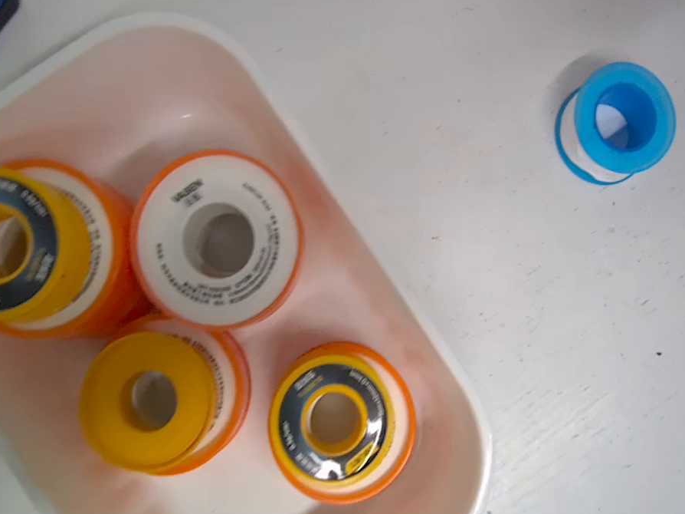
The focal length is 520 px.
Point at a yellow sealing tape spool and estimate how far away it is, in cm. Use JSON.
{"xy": [142, 429], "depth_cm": 22.8}
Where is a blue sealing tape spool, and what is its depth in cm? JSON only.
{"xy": [607, 158], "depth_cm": 26.1}
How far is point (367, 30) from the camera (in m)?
0.278
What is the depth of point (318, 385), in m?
0.226
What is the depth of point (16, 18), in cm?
26.8
